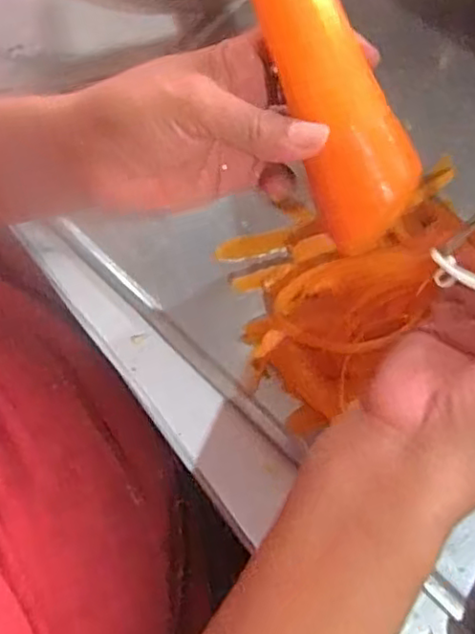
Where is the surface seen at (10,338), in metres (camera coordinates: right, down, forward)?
(-0.110, 0.007, 0.318)

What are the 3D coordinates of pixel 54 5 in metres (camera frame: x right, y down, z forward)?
(-0.128, -0.219, 0.415)

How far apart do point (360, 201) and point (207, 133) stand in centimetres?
6.9

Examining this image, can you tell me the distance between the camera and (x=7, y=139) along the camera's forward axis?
0.265m

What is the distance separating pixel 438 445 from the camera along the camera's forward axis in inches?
10.15

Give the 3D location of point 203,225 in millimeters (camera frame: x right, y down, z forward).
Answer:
(-21, -59, 390)

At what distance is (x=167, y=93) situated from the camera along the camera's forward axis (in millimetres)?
244

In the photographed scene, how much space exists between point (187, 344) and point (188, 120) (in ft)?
0.532

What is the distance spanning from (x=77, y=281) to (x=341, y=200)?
0.601 ft

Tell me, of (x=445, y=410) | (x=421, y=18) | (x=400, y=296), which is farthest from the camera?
(x=421, y=18)

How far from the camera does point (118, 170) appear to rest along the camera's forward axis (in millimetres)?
272

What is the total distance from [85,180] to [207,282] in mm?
125

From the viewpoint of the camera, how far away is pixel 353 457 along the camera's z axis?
0.887ft

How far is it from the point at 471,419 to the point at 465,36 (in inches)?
11.36

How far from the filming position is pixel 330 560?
0.867 ft

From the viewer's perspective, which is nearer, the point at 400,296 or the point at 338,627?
the point at 338,627

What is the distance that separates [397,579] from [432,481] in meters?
0.038

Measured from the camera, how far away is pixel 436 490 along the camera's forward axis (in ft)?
0.838

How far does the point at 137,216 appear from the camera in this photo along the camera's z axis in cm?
38.7

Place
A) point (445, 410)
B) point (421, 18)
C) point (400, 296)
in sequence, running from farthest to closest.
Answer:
point (421, 18), point (400, 296), point (445, 410)

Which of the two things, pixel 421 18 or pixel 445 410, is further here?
pixel 421 18

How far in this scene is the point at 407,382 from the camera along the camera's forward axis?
0.277 m
